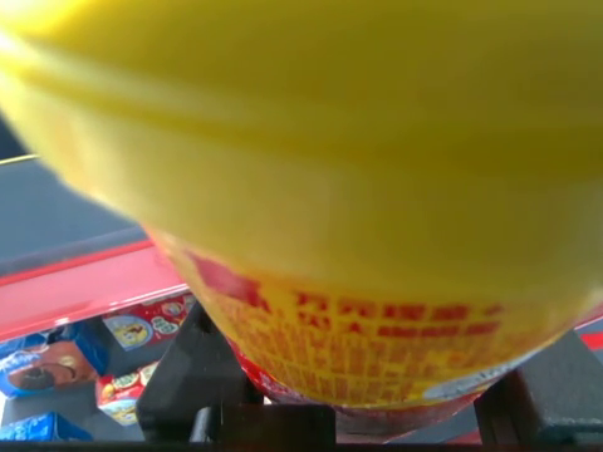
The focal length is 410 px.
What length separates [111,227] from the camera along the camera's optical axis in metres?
0.27

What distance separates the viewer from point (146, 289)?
27.4 cm

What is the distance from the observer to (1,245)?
270 millimetres

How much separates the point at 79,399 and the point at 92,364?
0.06 m

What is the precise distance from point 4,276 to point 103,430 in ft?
1.45

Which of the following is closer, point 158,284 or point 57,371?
point 158,284

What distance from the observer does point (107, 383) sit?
56.0cm

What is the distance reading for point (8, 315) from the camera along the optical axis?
0.26 meters

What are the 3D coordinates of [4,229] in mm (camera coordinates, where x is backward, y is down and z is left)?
(-280, 2, 192)

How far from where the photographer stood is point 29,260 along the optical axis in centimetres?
26.0

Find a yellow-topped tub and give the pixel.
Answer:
(339, 163)

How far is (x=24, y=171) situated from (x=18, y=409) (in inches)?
18.56

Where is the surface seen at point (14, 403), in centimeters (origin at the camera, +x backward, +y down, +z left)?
(-62.1, 25.8, 41.4)

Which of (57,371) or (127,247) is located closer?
(127,247)

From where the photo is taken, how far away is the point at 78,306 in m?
0.27

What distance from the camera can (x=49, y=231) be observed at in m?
0.28

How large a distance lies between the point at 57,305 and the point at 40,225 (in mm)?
56
